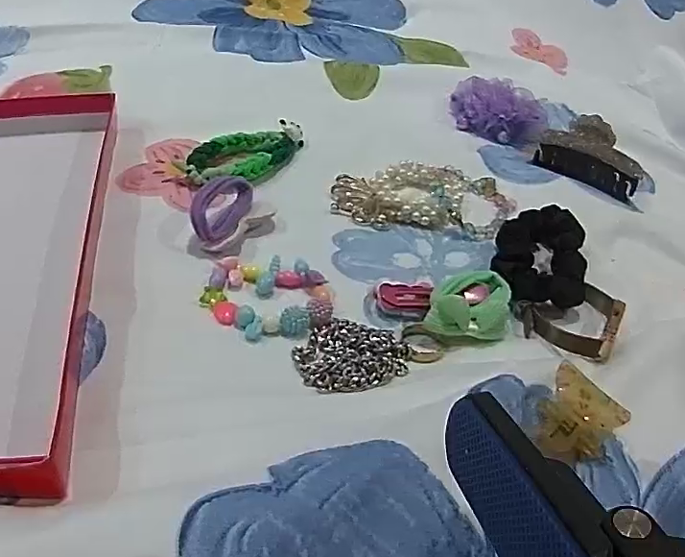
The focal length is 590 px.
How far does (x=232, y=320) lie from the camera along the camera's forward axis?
27.3 centimetres

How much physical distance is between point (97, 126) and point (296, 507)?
1.013 ft

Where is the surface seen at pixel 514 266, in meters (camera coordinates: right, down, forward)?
(0.096, -0.005, 0.318)

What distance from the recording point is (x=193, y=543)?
0.165 meters

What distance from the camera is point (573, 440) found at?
0.233 m

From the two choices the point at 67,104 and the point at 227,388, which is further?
the point at 67,104

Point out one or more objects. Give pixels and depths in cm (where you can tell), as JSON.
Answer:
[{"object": "silver chain", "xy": [345, 353]}, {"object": "bead bracelet", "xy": [265, 302]}, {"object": "empty red-rimmed tray", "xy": [88, 257], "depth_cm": 25.7}]

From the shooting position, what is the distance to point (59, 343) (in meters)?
0.241

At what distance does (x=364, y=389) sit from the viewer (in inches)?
10.15

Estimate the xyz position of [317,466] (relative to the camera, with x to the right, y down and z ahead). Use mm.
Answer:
(-7, 64, 197)

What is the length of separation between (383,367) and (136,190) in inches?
7.16

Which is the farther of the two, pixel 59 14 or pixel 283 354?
pixel 59 14

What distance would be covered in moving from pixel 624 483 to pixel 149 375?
21.3 cm

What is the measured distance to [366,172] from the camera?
386 millimetres

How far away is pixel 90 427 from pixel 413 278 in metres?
0.183

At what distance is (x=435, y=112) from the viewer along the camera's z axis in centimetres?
47.7

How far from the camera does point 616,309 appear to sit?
305 mm

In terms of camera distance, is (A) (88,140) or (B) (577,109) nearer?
(A) (88,140)
